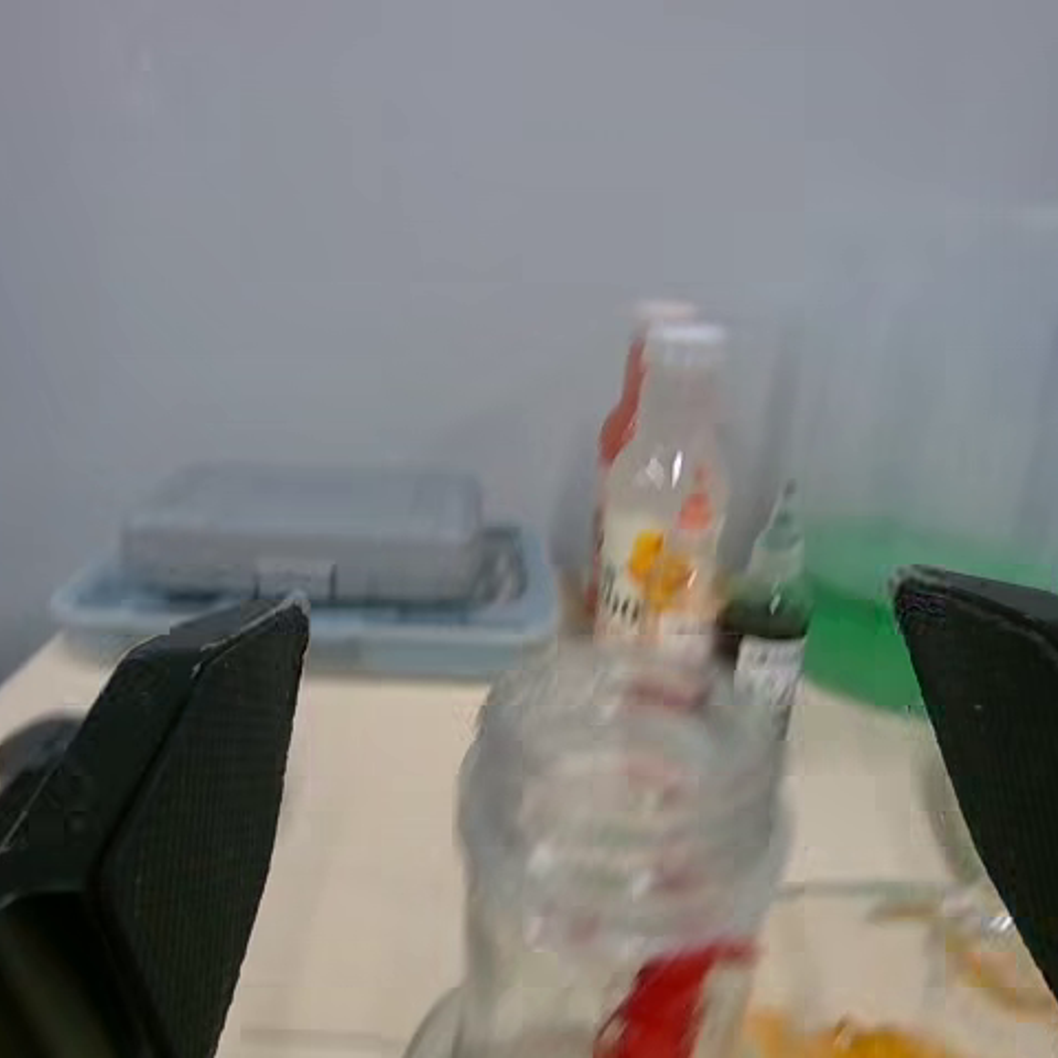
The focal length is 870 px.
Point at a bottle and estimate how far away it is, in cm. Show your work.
Location: (666, 483)
Edges: (652, 645), (680, 324)
Apparent span = sqrt((680 - 652)^2 + (645 - 324)^2) = 322 px
Real span: about 15.5 cm
Distance = focal length * real span / apparent span = 870 * 15.5 / 322 = 41.9 cm
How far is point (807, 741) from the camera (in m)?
0.452
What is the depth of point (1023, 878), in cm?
7.7
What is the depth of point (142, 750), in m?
0.064
